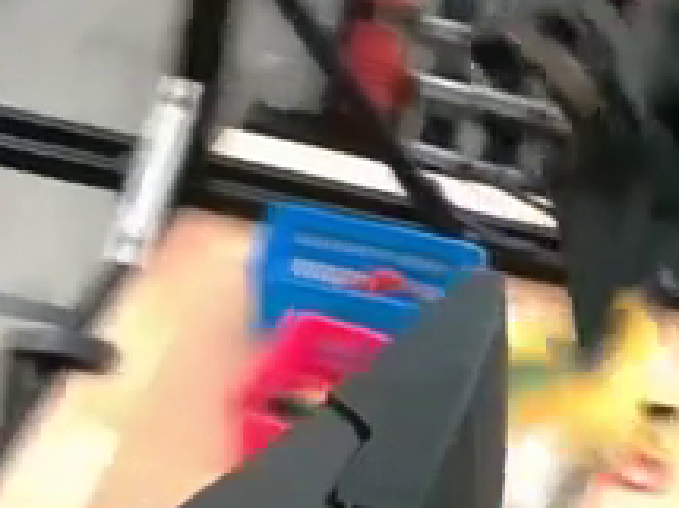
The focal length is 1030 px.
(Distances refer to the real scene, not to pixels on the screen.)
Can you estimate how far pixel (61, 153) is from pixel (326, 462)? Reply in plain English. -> 84.4 cm or so.
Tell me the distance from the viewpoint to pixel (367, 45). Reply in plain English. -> Looks like 280.7 cm.
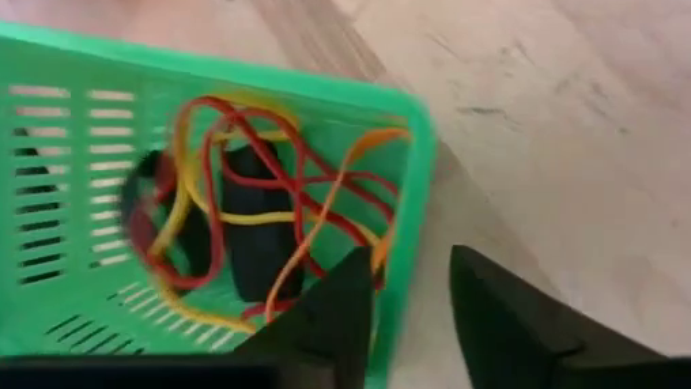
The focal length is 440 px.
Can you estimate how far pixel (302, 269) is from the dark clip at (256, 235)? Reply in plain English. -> 1.9 cm or so.
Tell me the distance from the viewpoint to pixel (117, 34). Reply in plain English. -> Looks like 20.8 cm.
